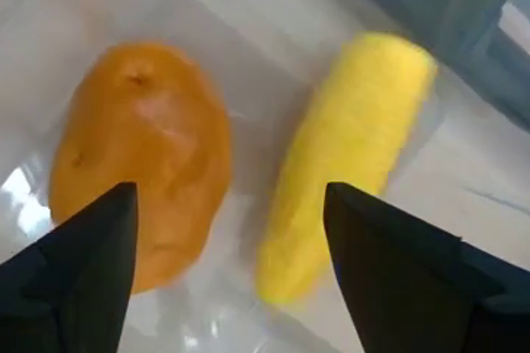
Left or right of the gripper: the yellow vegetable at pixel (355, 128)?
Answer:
Right.
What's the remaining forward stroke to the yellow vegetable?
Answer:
7.7 cm.
